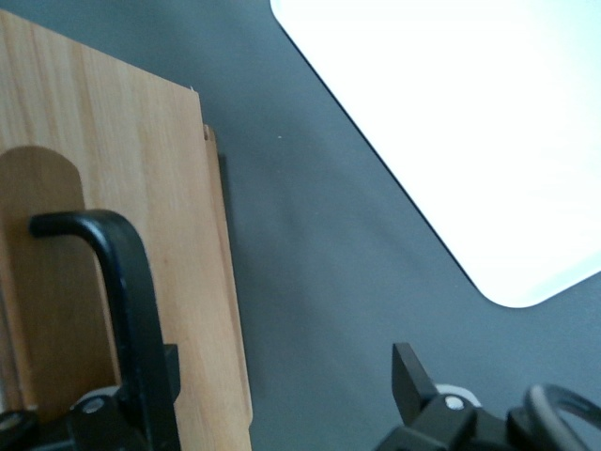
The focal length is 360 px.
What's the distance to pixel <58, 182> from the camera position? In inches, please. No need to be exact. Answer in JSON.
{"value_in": 5}

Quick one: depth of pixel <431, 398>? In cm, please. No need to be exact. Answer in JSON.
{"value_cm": 10}

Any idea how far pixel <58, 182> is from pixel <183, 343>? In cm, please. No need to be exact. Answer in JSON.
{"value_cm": 10}

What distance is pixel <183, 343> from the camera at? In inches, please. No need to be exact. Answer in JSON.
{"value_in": 7}

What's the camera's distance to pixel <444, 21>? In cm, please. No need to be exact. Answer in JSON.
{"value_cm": 31}

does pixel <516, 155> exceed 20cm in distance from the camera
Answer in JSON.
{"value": true}

